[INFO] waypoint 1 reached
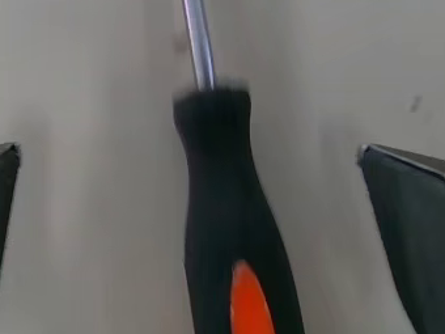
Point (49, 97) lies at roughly 118 mm from the camera.
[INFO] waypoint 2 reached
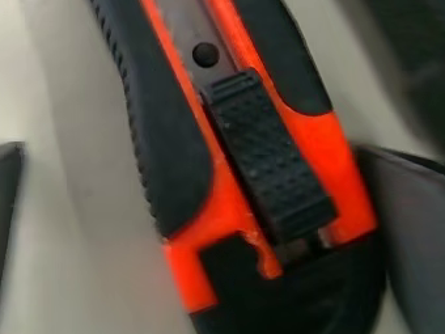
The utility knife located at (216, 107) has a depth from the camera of 91 mm.
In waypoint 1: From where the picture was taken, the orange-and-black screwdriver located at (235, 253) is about 105 mm away.
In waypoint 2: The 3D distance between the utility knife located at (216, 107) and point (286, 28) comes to 21 mm.
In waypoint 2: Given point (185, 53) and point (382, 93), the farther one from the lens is point (382, 93).
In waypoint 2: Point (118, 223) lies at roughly 102 mm from the camera.
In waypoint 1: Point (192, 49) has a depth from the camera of 122 mm.
